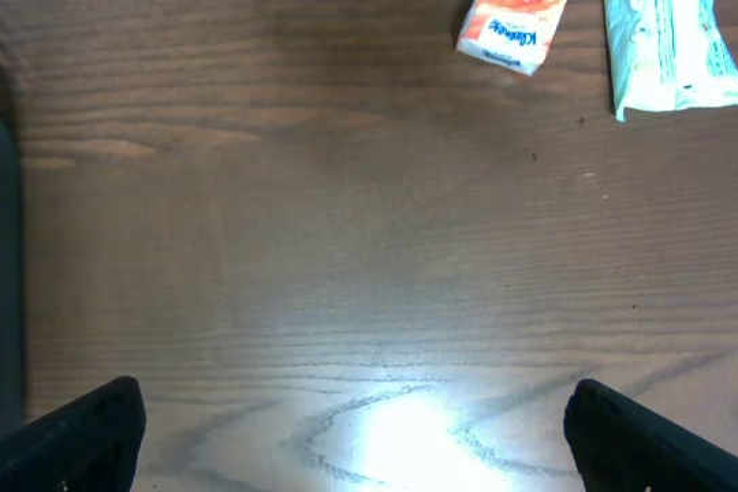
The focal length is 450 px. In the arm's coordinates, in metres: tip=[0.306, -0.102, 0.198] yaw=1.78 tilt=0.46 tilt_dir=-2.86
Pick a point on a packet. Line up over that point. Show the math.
Packet: at (674, 69)
Going straight down, the gripper lands at: (362, 297)
Offset right in the picture ≈ 0.191 m
Offset up in the picture ≈ 0.145 m
Picture right, in the arm's axes = (cos(yaw), sin(yaw)) = (cos(1.78), sin(1.78)) = (-0.208, 0.978)
Picture up, in the arm's axes = (-sin(yaw), cos(yaw)) = (-0.978, -0.208)
Move = offset right × picture right + offset up × picture up = 0.191 × (-0.208, 0.978) + 0.145 × (-0.978, -0.208) = (-0.182, 0.157) m
Goal = tip + move = (0.306, -0.102) + (-0.182, 0.157) = (0.124, 0.055) m
Distance to move = √((-0.182)² + 0.157²) = 0.240 m
Lined up before the move (within 0.02 m)? 0.240 ≥ 0.02, so no
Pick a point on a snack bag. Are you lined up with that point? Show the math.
Snack bag: at (507, 33)
Going straight down, the gripper lands at: (362, 297)
Offset right in the picture ≈ 0.087 m
Offset up in the picture ≈ 0.164 m
Picture right, in the arm's axes = (cos(yaw), sin(yaw)) = (cos(1.78), sin(1.78)) = (-0.208, 0.978)
Picture up, in the arm's axes = (-sin(yaw), cos(yaw)) = (-0.978, -0.208)
Move = offset right × picture right + offset up × picture up = 0.087 × (-0.208, 0.978) + 0.164 × (-0.978, -0.208) = (-0.178, 0.051) m
Goal = tip + move = (0.306, -0.102) + (-0.178, 0.051) = (0.128, -0.051) m
Distance to move = √((-0.178)² + 0.051²) = 0.185 m
Lined up (within 0.02 m)? 0.185 ≥ 0.02, so no
